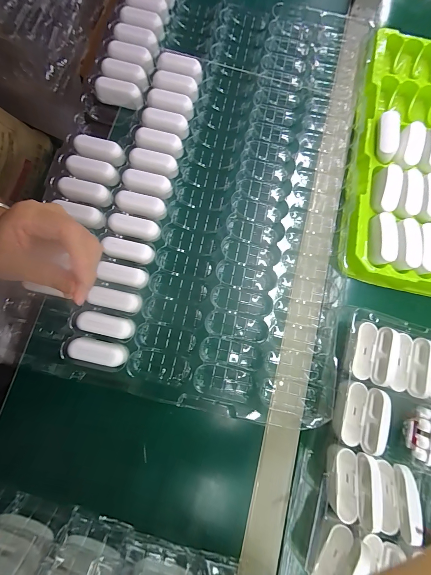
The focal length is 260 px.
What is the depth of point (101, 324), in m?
0.293
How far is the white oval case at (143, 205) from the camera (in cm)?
32.7
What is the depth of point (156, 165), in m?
0.332
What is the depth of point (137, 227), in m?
0.316
